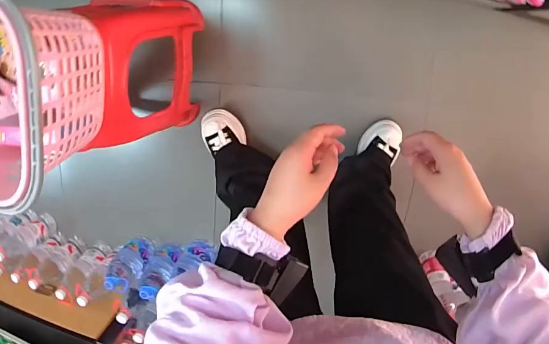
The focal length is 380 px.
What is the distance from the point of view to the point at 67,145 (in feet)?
1.638

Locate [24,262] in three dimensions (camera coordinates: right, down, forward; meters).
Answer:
(-0.851, 0.356, 1.090)

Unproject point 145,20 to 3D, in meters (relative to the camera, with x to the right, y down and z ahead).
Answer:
(-0.272, -0.325, 0.730)

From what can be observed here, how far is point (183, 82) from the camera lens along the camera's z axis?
3.000 ft

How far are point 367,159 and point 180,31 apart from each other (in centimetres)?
57.6

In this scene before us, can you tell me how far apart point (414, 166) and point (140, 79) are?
0.964 meters

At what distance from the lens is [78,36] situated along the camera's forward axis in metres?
0.482

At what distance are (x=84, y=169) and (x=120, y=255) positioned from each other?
1.167 ft

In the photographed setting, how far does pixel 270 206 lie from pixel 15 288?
116.0cm

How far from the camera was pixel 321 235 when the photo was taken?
85.1 cm

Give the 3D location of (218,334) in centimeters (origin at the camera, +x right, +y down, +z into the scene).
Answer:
(-4.1, 14.1, 30.1)

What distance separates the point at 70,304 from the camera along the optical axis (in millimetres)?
1021

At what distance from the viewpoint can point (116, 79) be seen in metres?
0.657

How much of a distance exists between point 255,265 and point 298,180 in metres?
0.093

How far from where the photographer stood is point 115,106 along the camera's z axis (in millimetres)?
678

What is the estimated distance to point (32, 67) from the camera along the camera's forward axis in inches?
13.51

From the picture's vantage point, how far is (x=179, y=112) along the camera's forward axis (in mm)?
964
